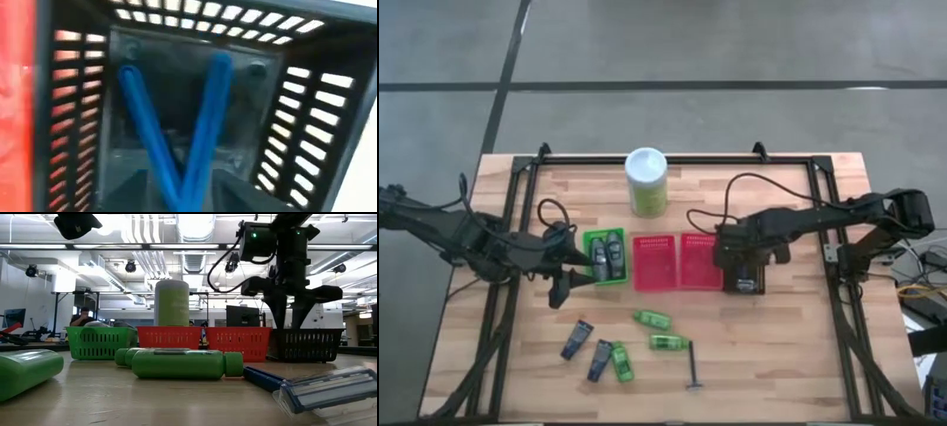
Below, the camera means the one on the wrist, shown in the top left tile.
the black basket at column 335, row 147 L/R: right
